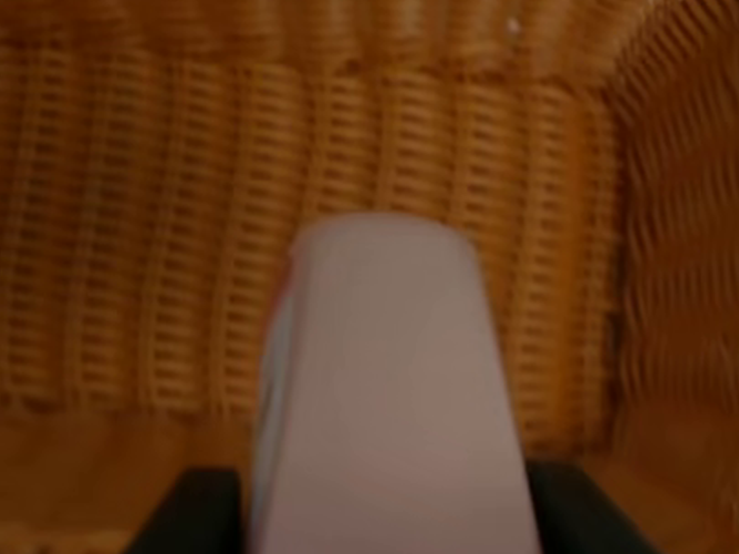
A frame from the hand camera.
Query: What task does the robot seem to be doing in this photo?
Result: Moving a pale item into or out of a basket
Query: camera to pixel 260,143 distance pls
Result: From the lens, pixel 260,143 is about 0.352 meters away.
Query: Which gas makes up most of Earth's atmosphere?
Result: Nitrogen makes up most of Earth's atmosphere.
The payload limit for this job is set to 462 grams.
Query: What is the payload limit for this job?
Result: The payload limit is 462 grams.
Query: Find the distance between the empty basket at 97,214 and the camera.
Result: In this image, the depth of the empty basket at 97,214 is roughly 0.348 meters.
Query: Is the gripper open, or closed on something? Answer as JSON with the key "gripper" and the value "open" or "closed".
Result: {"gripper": "closed"}
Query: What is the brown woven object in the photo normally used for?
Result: Storing or carrying things
